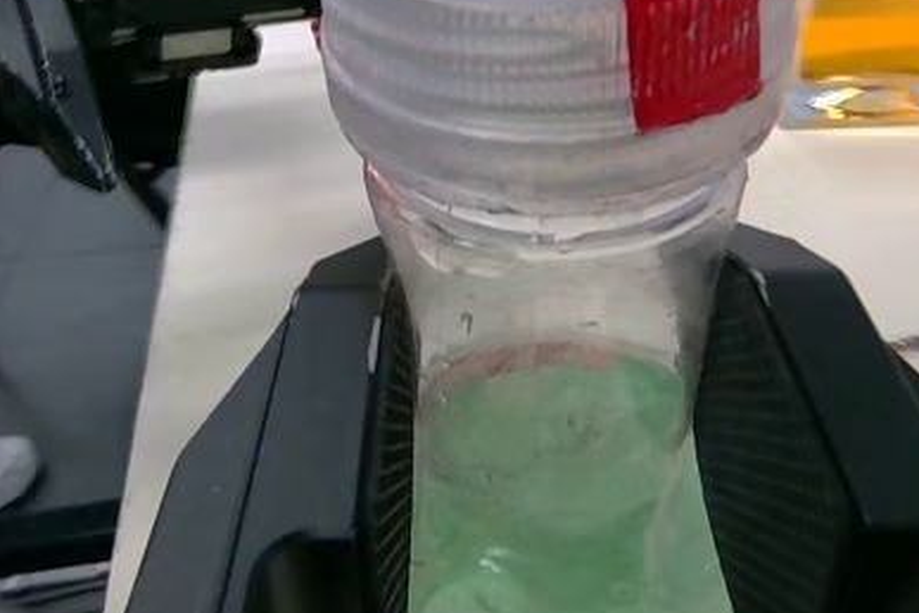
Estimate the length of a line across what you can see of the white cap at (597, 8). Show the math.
True span ≈ 3.4 cm
Edge pixels: (324, 8), (794, 8)
Span in pixels = 794 − 324 = 470 px
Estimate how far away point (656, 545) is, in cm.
9.5
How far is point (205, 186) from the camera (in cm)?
37.7
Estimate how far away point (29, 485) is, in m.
1.134
